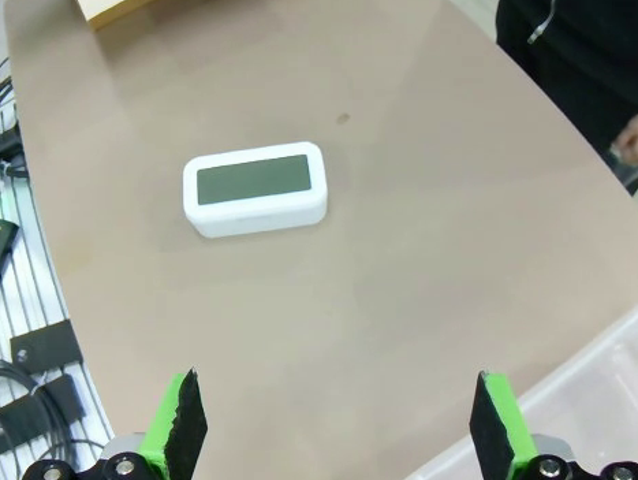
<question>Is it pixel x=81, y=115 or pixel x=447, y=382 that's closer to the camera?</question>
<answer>pixel x=447, y=382</answer>
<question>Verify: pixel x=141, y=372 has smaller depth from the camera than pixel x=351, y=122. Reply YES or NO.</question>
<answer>YES</answer>
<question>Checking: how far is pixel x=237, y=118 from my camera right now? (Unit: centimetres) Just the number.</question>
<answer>50</answer>
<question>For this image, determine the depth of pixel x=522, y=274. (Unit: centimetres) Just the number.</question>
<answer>40</answer>
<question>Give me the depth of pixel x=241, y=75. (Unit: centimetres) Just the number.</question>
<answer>52</answer>
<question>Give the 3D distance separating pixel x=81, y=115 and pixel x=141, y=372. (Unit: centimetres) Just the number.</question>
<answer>32</answer>
